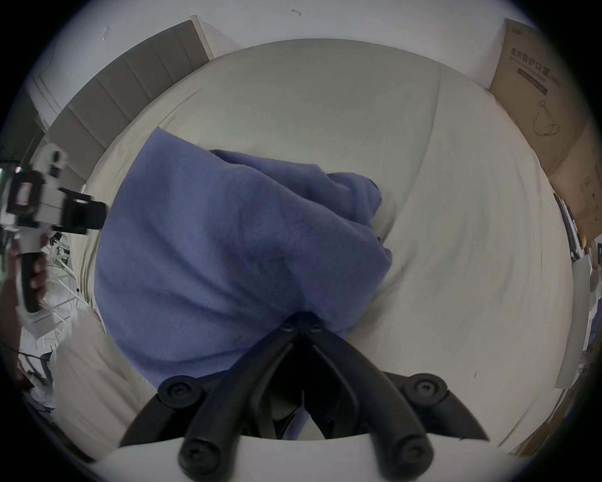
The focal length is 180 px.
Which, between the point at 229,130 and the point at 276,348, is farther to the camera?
the point at 229,130

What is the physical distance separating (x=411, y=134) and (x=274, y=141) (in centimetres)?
14.3

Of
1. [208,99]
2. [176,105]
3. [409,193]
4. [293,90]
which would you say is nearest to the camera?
[409,193]

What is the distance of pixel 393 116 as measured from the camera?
6.07 inches

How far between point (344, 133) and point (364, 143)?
23 millimetres

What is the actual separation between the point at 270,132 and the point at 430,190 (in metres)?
0.162

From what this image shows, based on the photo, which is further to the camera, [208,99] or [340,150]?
[208,99]

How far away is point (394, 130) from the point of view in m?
0.145

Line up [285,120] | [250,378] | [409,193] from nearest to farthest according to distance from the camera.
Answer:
[250,378], [409,193], [285,120]

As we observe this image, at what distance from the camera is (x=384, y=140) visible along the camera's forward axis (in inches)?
5.54

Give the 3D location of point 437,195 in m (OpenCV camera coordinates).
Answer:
(0.113, -0.038, 0.116)

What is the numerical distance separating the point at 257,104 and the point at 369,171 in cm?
18.4

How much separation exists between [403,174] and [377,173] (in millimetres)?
24

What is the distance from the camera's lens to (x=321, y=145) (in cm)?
14.6

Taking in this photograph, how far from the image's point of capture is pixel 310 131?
0.507ft

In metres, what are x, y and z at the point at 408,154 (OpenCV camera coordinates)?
(0.099, -0.079, 0.132)

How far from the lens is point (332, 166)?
13.6 centimetres

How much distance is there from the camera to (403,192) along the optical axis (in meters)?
0.121

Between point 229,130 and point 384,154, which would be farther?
point 229,130

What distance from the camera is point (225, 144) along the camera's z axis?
16.7 centimetres

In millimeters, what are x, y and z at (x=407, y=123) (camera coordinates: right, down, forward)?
(120, -132, 148)

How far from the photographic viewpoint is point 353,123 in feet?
0.502

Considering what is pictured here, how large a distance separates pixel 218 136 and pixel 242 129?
32mm
